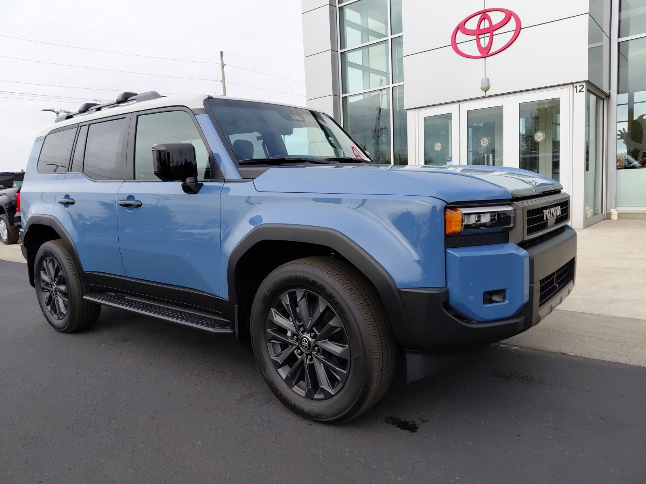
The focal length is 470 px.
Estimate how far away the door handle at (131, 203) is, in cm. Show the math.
Opposite edges: (118, 203), (141, 203)
Real span ≈ 15.8 cm
Span in the image = 141 - 118 = 23 px
Distance from the camera = focal length · real span / span in the image = 470 · 15.8 / 23 = 322.9 cm
